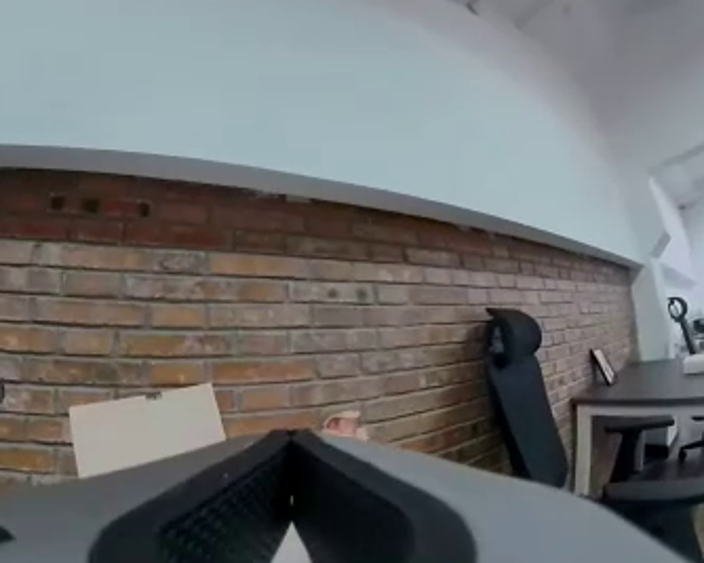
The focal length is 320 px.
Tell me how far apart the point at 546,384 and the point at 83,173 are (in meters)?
1.685

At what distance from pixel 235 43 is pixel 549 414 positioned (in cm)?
145.7

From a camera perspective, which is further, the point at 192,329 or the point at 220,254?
the point at 220,254

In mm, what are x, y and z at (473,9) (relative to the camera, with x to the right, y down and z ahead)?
(767, -1552, 1490)

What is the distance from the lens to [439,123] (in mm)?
957

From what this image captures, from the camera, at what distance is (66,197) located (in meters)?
0.494

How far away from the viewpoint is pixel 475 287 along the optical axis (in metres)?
1.077

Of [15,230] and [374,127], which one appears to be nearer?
[15,230]

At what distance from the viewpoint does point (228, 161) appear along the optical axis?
56.2 centimetres

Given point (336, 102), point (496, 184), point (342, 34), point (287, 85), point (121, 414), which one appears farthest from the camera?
point (496, 184)

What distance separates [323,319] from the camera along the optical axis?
75.4 centimetres

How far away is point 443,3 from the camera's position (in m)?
1.333

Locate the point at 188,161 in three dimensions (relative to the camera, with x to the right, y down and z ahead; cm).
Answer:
(-30.7, -23.4, 53.2)

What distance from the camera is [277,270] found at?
71.8 cm

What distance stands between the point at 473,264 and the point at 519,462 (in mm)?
635

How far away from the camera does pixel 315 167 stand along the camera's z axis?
664 mm

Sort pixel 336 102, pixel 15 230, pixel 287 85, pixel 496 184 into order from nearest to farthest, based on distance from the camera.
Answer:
pixel 15 230 → pixel 287 85 → pixel 336 102 → pixel 496 184

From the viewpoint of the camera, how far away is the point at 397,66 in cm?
92.9

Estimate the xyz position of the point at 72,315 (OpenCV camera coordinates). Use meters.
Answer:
(-0.535, 0.070, 0.468)

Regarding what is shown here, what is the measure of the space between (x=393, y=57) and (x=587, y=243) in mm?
1223

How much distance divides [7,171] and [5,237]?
16.0 centimetres

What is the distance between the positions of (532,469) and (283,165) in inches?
36.84

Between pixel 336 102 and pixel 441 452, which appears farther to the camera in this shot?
pixel 441 452
